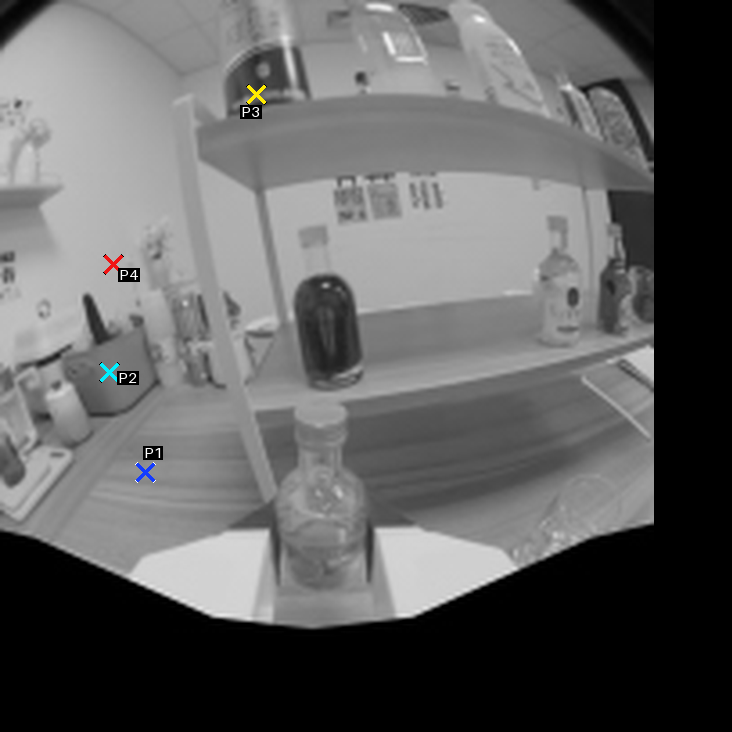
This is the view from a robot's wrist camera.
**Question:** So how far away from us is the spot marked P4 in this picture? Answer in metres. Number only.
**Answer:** 1.026

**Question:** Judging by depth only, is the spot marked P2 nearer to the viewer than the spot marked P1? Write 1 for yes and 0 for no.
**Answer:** 0

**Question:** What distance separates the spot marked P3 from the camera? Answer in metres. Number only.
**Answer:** 0.138

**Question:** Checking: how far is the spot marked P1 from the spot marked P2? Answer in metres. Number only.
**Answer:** 0.256

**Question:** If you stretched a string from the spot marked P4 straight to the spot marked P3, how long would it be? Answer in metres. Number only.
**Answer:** 1.209

